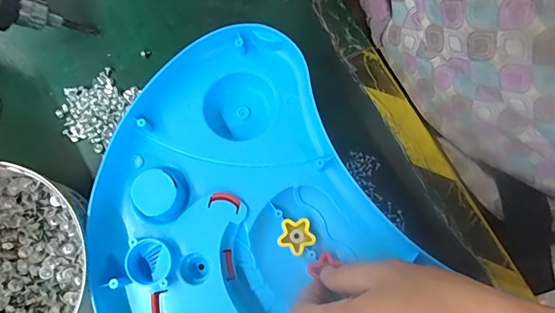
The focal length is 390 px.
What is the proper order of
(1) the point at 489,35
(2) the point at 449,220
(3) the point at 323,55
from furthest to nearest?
(3) the point at 323,55 → (2) the point at 449,220 → (1) the point at 489,35

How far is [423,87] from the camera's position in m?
0.30

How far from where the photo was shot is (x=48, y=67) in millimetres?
342

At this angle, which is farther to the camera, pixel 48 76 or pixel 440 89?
pixel 48 76

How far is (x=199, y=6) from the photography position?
35.8 cm

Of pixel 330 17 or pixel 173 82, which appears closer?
pixel 173 82

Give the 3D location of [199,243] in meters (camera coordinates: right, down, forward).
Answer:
(-0.055, 0.062, 0.278)

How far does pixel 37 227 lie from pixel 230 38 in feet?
0.66

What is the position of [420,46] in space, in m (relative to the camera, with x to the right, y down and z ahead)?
(0.102, -0.078, 0.281)

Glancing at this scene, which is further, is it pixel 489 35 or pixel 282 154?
pixel 282 154

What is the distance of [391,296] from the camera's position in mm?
200

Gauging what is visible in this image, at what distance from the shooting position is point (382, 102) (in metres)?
0.33

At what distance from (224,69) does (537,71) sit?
204 millimetres

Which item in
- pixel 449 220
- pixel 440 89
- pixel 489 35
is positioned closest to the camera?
pixel 489 35

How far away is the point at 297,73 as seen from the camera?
11.72 inches

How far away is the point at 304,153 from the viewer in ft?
0.95

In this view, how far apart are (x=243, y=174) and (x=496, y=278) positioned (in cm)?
20.7

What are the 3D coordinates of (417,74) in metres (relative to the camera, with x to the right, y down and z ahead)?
(0.105, -0.061, 0.294)

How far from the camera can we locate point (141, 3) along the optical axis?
35.8 centimetres

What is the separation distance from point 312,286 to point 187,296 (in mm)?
85

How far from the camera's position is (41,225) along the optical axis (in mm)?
296

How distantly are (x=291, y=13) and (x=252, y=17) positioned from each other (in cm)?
3.5
